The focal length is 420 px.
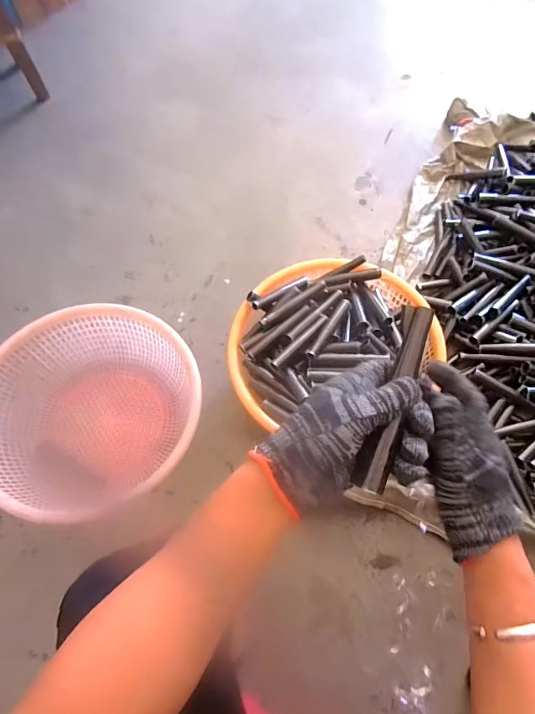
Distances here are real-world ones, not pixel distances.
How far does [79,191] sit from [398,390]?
3.492 ft

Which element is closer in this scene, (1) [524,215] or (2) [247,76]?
(1) [524,215]

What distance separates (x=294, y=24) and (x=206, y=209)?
819mm

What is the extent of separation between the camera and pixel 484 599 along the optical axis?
0.937 feet

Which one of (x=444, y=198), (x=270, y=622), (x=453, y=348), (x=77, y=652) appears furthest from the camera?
(x=444, y=198)

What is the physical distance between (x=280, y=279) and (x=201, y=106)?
0.753 m

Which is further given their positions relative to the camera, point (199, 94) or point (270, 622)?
point (199, 94)

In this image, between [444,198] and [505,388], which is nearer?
[505,388]

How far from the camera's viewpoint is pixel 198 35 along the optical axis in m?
1.408

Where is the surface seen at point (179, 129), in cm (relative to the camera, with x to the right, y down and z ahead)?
(-24.3, -63.6, 126.3)

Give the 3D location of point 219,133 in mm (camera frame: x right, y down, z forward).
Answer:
(-131, -644, 1290)

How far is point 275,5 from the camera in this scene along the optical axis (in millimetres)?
1487

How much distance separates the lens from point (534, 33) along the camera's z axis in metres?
1.398

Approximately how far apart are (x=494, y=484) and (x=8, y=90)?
5.106 ft

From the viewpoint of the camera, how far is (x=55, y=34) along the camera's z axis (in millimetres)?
1346

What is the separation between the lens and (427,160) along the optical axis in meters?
1.153

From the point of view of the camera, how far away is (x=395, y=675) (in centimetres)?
62.6

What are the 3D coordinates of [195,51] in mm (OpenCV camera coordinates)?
(-212, -924, 1379)

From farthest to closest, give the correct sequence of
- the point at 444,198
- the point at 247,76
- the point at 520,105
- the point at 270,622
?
the point at 247,76, the point at 520,105, the point at 444,198, the point at 270,622

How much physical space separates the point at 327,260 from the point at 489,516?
2.310 feet

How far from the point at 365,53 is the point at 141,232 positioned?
3.230ft

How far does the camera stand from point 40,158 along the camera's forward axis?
1104mm

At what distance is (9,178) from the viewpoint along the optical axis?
1083mm
